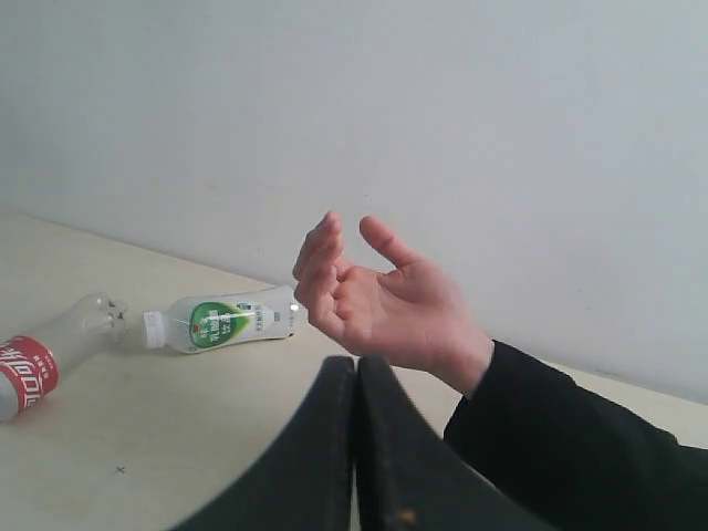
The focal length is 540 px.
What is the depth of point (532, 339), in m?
0.72
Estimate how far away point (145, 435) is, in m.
0.50
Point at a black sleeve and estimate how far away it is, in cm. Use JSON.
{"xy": [575, 441], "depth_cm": 28.6}
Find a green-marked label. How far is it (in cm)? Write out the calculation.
Position in the image: (222, 321)
Edges: (190, 325), (246, 325)
Apparent size = 246 − 190 = 56 px
Real size ≈ 6.2 cm
Depth = focal length × real size / apparent size = 540 × 6.2 / 56 = 59.8 cm
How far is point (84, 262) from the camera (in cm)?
80.3
